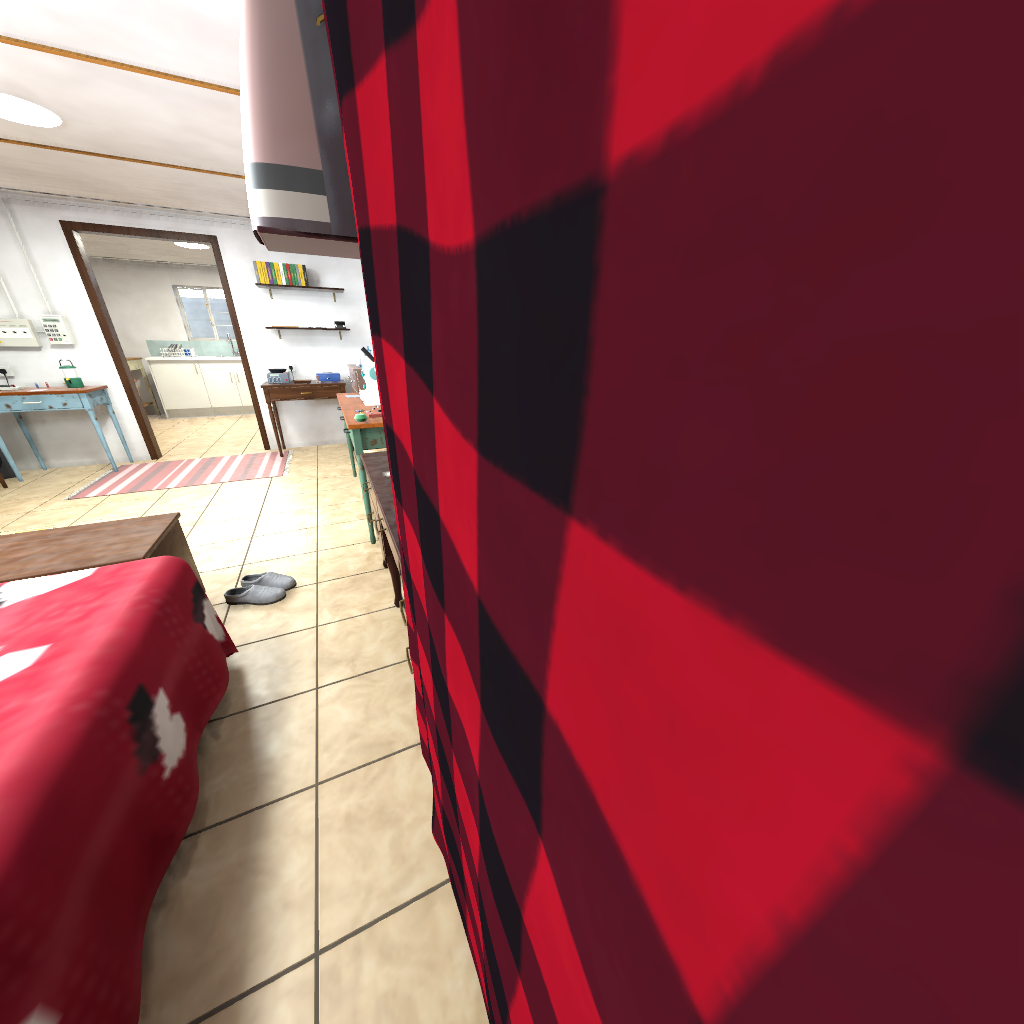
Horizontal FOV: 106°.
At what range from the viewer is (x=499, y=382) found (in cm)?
13.2

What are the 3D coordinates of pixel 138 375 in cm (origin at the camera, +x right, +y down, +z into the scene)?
(-605.5, -221.3, 615.0)

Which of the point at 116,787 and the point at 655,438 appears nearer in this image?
the point at 655,438

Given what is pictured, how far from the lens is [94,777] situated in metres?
0.723

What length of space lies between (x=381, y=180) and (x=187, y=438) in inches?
247.10

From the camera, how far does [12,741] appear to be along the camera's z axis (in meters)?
0.680

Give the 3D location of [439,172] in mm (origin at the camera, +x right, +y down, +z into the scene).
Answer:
(-30, -140, 156)

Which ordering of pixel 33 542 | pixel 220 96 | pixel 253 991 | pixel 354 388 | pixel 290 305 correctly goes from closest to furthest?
1. pixel 253 991
2. pixel 33 542
3. pixel 220 96
4. pixel 354 388
5. pixel 290 305

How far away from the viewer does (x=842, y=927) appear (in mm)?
46

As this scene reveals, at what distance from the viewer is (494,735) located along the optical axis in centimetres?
20.2

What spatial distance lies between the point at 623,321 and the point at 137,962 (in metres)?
1.338

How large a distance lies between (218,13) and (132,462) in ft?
13.339

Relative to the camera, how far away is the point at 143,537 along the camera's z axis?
149.4cm

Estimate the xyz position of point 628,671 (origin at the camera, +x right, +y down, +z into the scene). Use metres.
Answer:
(0.027, 0.036, 0.086)

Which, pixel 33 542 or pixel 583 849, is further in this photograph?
pixel 33 542

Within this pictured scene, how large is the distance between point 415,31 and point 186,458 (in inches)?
207.30

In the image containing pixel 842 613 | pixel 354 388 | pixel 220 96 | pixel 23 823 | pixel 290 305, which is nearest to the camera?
pixel 842 613

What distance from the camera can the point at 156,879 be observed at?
83.9cm

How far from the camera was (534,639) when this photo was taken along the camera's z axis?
0.446 feet

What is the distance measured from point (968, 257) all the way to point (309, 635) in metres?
1.956

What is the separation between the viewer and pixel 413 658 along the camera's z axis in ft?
1.888

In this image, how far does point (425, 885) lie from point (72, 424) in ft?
17.134
